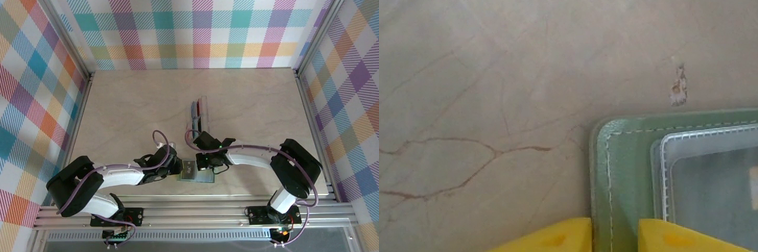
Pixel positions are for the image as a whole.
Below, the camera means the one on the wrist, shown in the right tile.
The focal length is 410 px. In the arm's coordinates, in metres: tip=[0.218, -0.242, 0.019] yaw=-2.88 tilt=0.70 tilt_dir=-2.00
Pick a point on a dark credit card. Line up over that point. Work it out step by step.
Dark credit card: at (753, 190)
Spot straight below the gripper: (613, 240)
Error right in the picture ≈ 0.042 m
Error up in the picture ≈ 0.007 m
Picture right, in the arm's axes = (cos(yaw), sin(yaw)) = (cos(-2.88), sin(-2.88)) = (-0.966, -0.259)
Picture up, in the arm's axes = (-sin(yaw), cos(yaw)) = (0.259, -0.966)
Move = error right × picture right + error up × picture up = 0.042 × (-0.966, -0.259) + 0.007 × (0.259, -0.966) = (-0.039, -0.018) m
New position = tip + move = (0.218, -0.242) + (-0.039, -0.018) = (0.179, -0.260) m
Distance to move = √((-0.039)² + (-0.018)²) = 0.043 m
Already lined up (within 0.02 m)? 0.043 ≥ 0.02, so no
